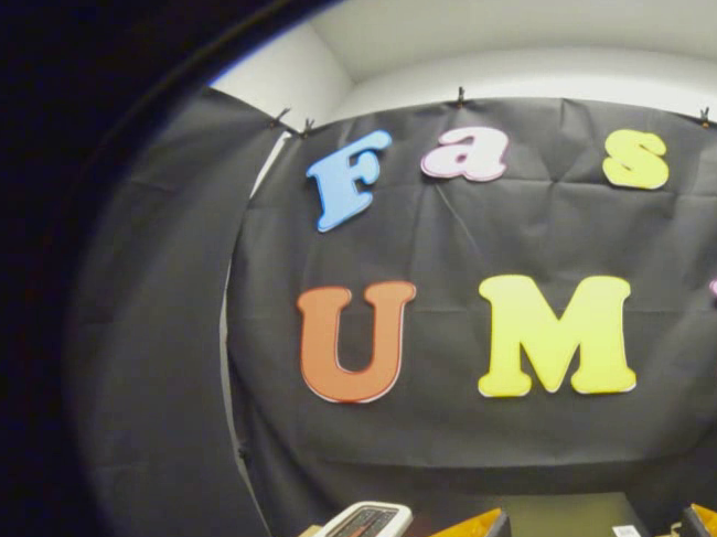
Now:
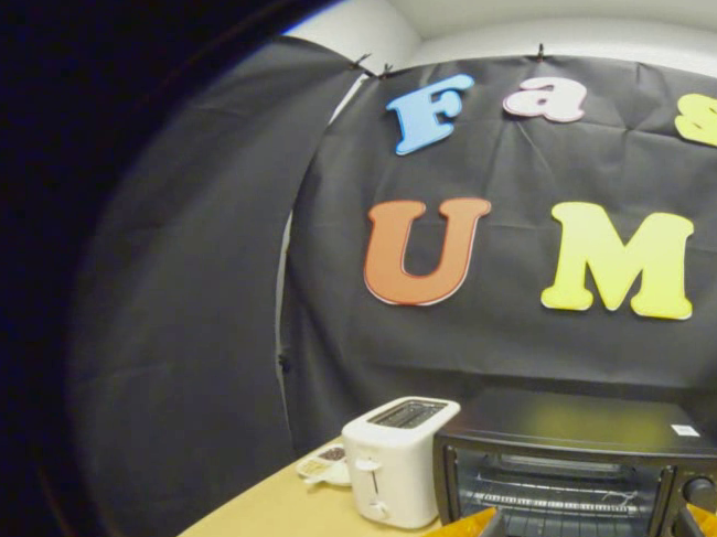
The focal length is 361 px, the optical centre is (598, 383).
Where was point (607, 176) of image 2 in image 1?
[534, 241]
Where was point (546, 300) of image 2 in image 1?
[484, 389]
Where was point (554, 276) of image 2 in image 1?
[489, 362]
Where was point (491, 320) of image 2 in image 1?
[431, 412]
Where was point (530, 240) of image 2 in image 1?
[460, 324]
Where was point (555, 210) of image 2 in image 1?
[482, 287]
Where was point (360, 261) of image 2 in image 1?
[295, 357]
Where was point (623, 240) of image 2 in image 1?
[557, 314]
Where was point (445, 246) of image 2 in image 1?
[375, 337]
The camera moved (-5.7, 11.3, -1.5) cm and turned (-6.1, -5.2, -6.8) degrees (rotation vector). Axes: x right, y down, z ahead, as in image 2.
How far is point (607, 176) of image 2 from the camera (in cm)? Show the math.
In image 1: (534, 241)
Lens distortion: too large to triangulate
Depth by eye ~ 77.3 cm
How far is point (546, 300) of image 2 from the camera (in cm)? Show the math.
In image 1: (484, 389)
Lens distortion: too large to triangulate
Depth by eye ~ 76.7 cm
